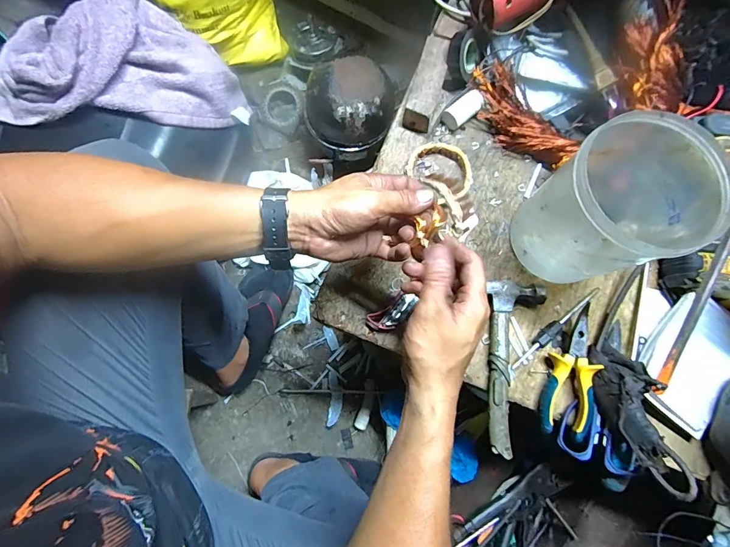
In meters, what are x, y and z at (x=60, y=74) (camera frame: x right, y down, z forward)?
(-0.398, -0.261, 0.485)

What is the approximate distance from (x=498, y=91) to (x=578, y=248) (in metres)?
0.263

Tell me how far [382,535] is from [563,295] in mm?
360

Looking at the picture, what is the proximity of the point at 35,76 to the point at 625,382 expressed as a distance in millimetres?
808

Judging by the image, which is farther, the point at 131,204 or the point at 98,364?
the point at 98,364

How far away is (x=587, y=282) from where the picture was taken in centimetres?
48.7

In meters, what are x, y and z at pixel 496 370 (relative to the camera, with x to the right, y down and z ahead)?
(0.158, 0.117, 0.447)

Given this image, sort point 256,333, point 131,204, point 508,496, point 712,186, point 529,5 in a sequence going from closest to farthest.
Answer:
1. point 131,204
2. point 712,186
3. point 529,5
4. point 508,496
5. point 256,333

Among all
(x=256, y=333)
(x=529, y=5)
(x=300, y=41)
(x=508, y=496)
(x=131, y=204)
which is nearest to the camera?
(x=131, y=204)

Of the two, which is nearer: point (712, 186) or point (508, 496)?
point (712, 186)

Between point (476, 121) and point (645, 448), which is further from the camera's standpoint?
point (476, 121)

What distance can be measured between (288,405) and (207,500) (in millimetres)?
314

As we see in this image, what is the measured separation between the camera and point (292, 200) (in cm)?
33.0

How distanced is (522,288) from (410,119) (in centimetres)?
27.7

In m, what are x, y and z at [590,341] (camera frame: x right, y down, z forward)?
(0.286, 0.086, 0.470)

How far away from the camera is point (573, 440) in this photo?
16.88 inches

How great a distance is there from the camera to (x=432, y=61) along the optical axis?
0.508m

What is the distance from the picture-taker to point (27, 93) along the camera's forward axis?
49.7 centimetres

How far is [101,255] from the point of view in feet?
1.015

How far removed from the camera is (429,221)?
1.166 feet

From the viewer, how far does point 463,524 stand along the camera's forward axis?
0.598 meters

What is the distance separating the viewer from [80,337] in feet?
1.271

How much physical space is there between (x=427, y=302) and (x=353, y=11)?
867 millimetres
